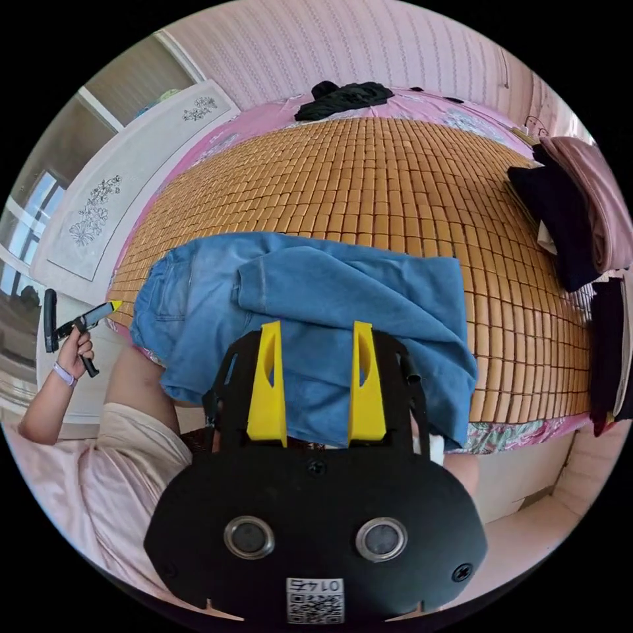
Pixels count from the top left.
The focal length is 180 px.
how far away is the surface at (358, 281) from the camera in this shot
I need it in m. 0.195
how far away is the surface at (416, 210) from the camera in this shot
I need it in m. 0.238
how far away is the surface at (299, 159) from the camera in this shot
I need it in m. 0.352
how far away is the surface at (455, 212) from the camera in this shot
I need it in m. 0.215
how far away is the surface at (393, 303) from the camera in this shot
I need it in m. 0.180
